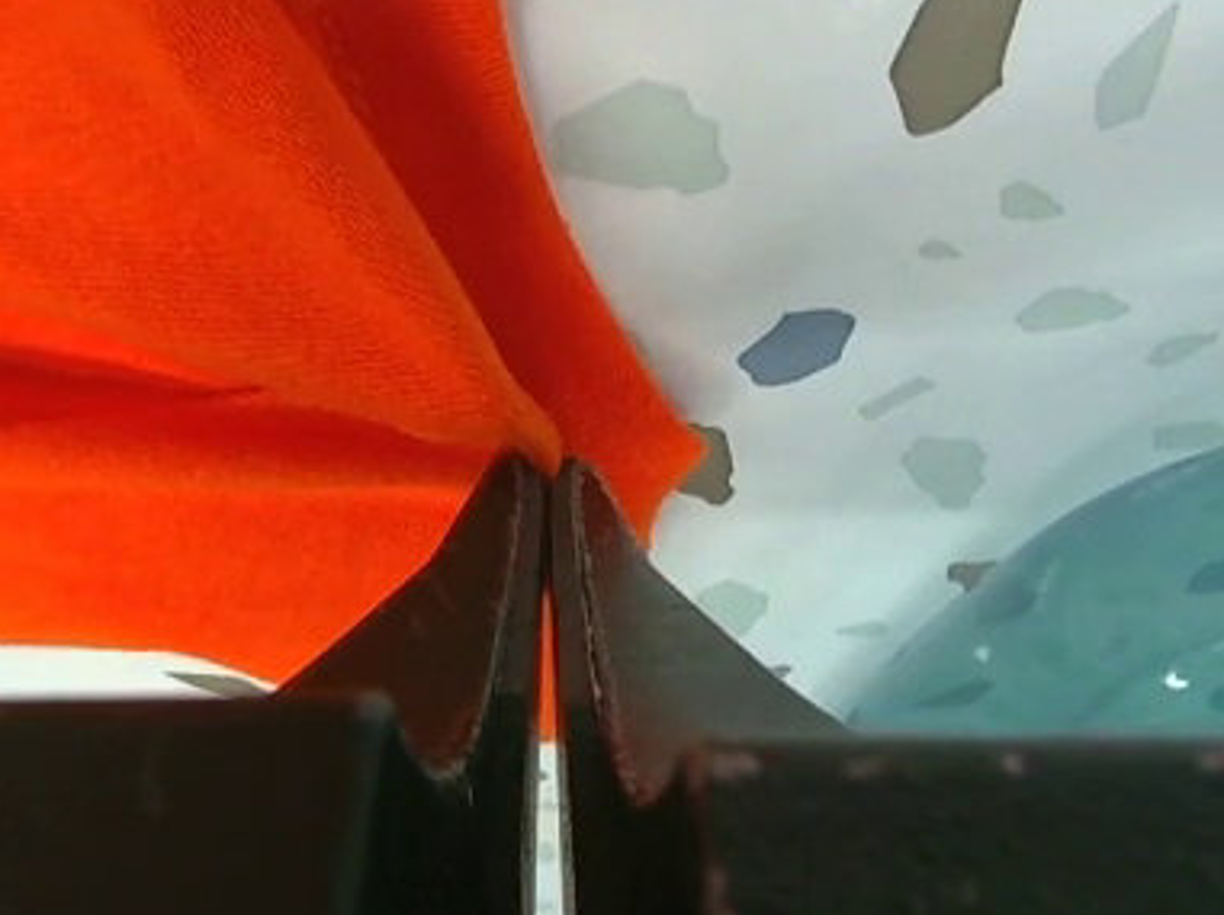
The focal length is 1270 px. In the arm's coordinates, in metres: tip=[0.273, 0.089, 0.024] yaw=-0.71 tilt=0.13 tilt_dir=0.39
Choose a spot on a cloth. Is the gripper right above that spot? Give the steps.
Cloth: at (36, 239)
Spot straight below the gripper: (542, 423)
Offset right in the picture ≈ -0.052 m
Offset up in the picture ≈ 0.033 m
Picture right, in the arm's axes = (cos(yaw), sin(yaw)) = (cos(-0.71), sin(-0.71)) = (0.758, -0.652)
Picture up, in the arm's axes = (-sin(yaw), cos(yaw)) = (0.652, 0.758)
Move = offset right × picture right + offset up × picture up = -0.052 × (0.758, -0.652) + 0.033 × (0.652, 0.758) = (-0.018, 0.059) m
Goal = tip + move = (0.273, 0.089) + (-0.018, 0.059) = (0.255, 0.148) m
Length of the move = √((-0.018)² + 0.059²) = 0.062 m
Lined up (within 0.02 m)? 0.062 ≥ 0.02, so no
